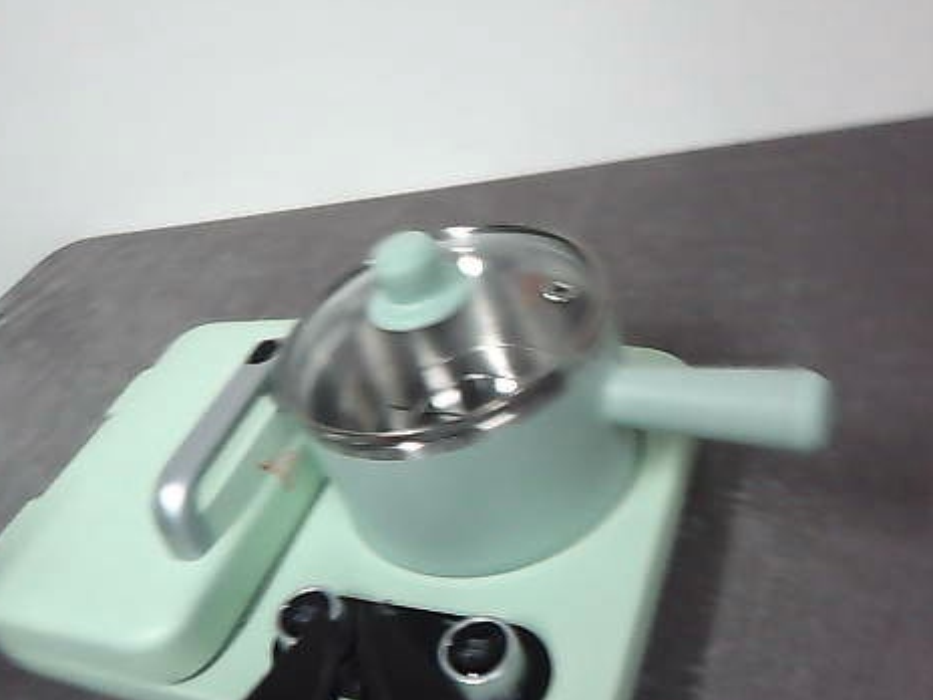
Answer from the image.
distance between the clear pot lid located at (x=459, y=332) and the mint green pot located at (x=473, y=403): 3.6 cm
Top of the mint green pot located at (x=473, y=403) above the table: 18.2 cm
